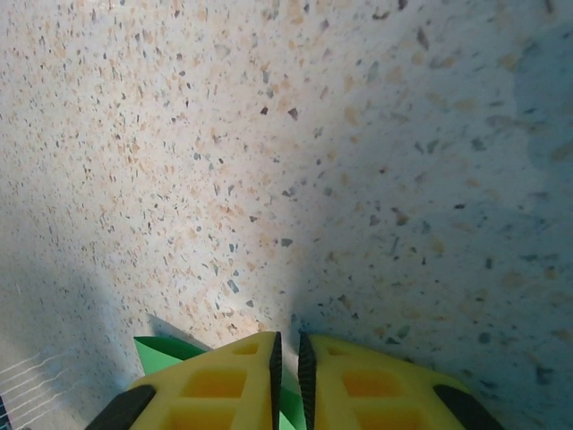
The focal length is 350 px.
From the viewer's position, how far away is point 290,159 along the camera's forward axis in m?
0.081

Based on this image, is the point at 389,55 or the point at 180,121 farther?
the point at 180,121

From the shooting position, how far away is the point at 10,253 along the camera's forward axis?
0.278 meters

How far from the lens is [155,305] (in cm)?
14.2

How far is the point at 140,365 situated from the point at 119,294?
37mm

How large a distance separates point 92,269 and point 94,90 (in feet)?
0.296

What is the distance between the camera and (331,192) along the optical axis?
77 mm

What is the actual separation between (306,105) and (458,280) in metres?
0.046

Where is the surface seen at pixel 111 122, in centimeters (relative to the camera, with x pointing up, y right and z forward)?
(3.5, -6.5, 12.8)

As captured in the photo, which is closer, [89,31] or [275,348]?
[275,348]

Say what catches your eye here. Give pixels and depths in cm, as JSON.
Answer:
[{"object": "speckled table", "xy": [312, 135], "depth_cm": 7.6}]

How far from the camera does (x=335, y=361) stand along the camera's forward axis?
0.234 ft

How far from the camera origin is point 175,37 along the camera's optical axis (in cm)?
9.5

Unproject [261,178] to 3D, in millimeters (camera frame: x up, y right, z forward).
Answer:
(10, -7, 88)

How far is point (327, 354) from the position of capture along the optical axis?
0.245ft

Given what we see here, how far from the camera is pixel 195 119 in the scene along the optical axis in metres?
0.098

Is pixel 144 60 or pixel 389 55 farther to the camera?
pixel 144 60

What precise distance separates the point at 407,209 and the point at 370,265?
15mm
